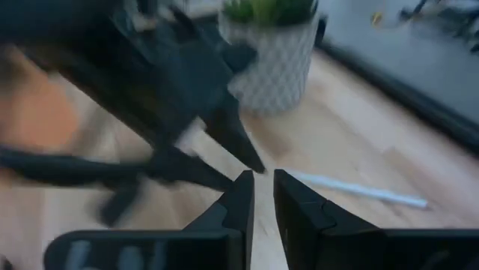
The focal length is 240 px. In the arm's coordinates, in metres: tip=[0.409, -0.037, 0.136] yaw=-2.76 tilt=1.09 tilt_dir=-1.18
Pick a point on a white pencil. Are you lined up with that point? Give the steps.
White pencil: pixel (359, 189)
Spot straight below the gripper: (252, 268)
Error right in the picture ≈ 0.125 m
Error up in the picture ≈ 0.081 m
Picture right, in the arm's axes = (cos(yaw), sin(yaw)) = (cos(-2.76), sin(-2.76)) = (-0.928, -0.372)
Picture up, in the arm's axes = (-sin(yaw), cos(yaw)) = (0.372, -0.928)
Move = error right · picture right + error up · picture up = 0.125 · (-0.928, -0.372) + 0.081 · (0.372, -0.928) = (-0.086, -0.122) m
New position = tip + move = (0.409, -0.037) + (-0.086, -0.122) = (0.323, -0.159) m
Length of the move = √((-0.086)² + (-0.122)²) = 0.149 m
Lined up (within 0.02 m)? 0.149 ≥ 0.02, so no
